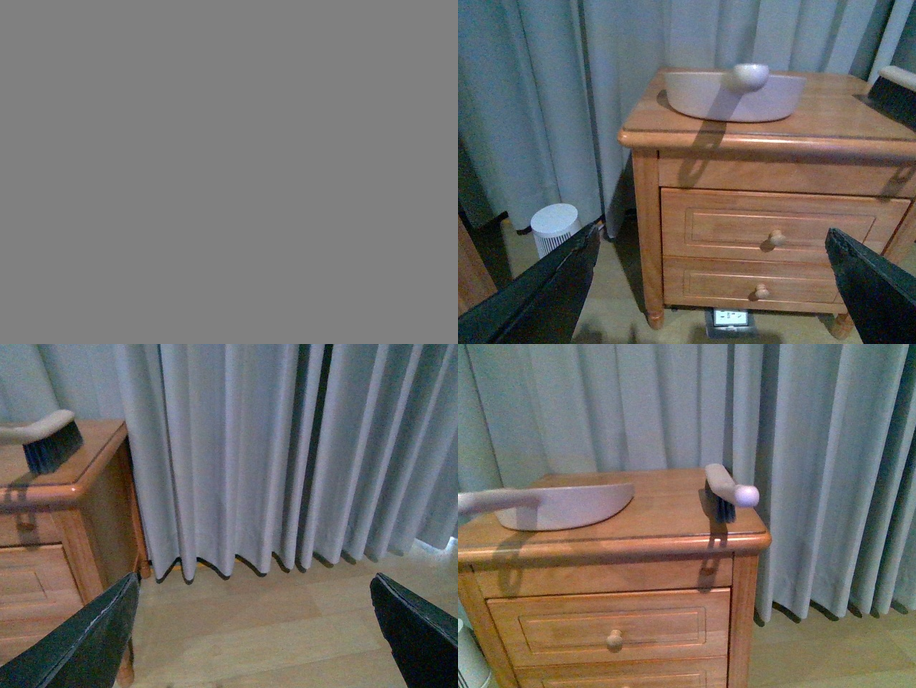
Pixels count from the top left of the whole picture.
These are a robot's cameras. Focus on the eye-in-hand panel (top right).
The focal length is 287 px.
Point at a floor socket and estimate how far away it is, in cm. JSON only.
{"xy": [729, 317], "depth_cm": 63.7}
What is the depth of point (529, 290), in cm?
7.0
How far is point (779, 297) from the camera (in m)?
0.570
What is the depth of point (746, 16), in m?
0.632
